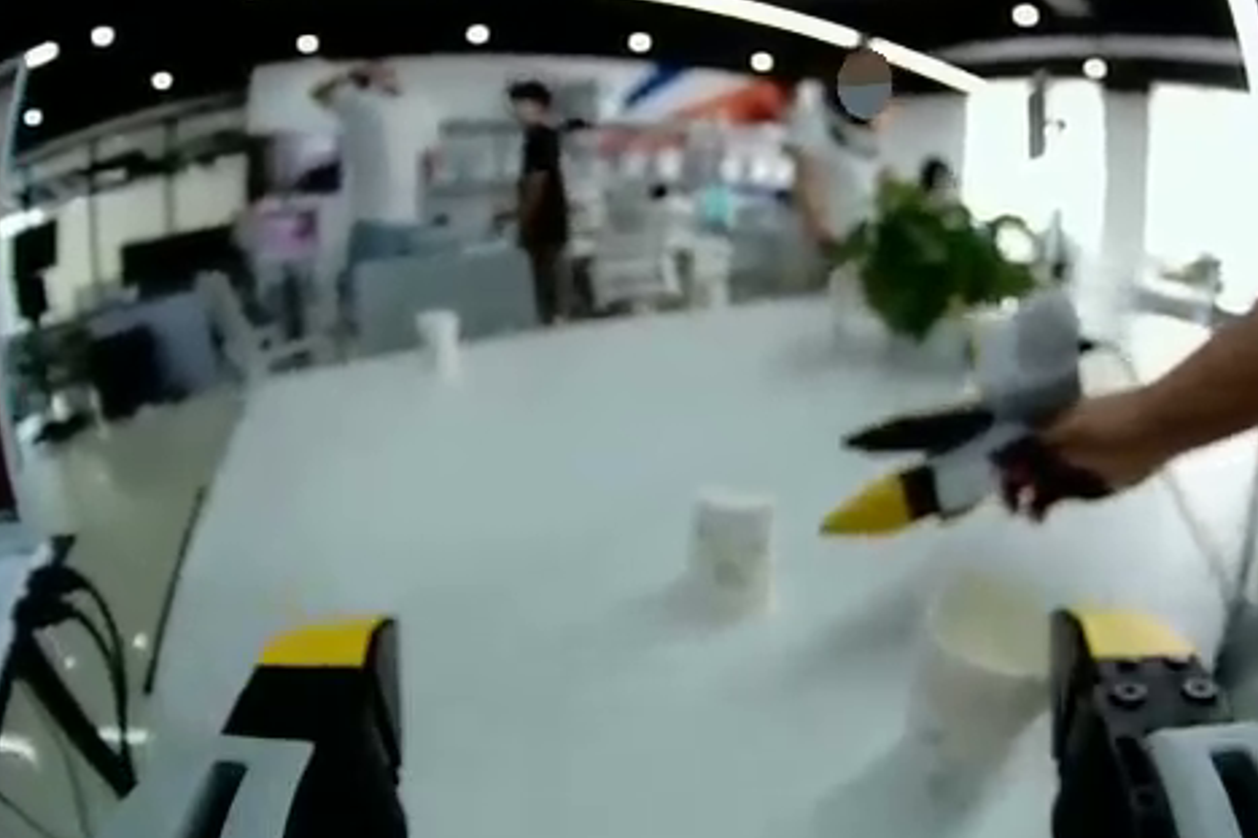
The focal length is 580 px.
> Which side edge, left or right, would the potted plant leave the frame through if it took the longest horizontal path out?
[A] right [B] left
B
> To push the potted plant off the farther of the photo's left and right edges, which side of it do I poke, left or right?
[A] right [B] left
A
